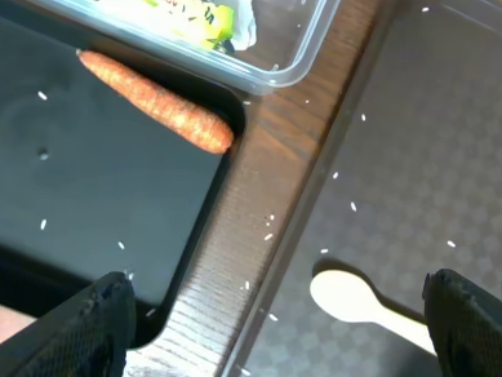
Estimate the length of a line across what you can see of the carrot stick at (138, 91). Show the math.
Physical span ≈ 13.2 cm
Edge pixels: (79, 57), (231, 145)
Apparent span = √((231 - 79)² + (145 - 57)²) = 176 px
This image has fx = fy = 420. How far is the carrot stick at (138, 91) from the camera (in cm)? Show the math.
Distance = focal length × physical span / apparent span = 420 × 13.2 / 176 = 31.5 cm
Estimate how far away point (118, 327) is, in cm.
9.0
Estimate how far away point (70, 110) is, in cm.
31.5
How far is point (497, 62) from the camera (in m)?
0.348
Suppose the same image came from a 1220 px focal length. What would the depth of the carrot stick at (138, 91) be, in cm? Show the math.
Distance = focal length × physical span / apparent span = 1220 × 13.2 / 176 = 91.5 cm
